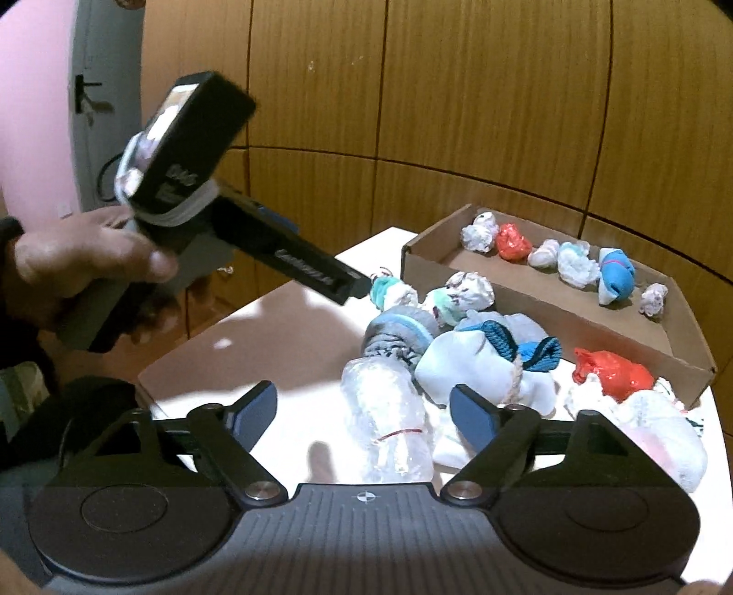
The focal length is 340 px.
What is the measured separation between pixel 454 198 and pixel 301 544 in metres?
0.50

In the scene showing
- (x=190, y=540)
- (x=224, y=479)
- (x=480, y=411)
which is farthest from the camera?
(x=480, y=411)

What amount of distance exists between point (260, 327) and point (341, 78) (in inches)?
17.36

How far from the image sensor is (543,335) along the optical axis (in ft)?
0.83

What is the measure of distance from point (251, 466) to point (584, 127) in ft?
1.56

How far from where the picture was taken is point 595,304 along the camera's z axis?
35.9 cm

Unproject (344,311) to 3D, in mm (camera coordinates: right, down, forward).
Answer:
(-22, -1, 314)

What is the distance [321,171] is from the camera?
596 mm

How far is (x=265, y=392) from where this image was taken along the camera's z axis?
11.2 centimetres

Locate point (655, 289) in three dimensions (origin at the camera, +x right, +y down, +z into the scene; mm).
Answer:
(363, -29, 333)

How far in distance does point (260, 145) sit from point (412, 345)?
62.5cm

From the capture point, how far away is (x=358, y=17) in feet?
1.32

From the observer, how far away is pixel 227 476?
0.203 feet

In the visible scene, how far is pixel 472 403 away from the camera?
0.10 meters

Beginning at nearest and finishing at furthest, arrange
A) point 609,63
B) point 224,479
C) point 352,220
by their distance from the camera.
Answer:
1. point 224,479
2. point 609,63
3. point 352,220

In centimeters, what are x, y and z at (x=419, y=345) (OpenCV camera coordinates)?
(3.0, 2.0, 20.9)

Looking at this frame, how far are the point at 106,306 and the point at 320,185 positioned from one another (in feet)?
1.71

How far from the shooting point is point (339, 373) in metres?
0.25

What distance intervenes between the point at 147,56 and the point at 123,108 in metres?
0.53

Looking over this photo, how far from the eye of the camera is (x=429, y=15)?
1.159 ft

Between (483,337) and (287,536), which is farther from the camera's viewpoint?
(483,337)

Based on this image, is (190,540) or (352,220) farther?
(352,220)

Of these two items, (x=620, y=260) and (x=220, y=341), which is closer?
(x=220, y=341)
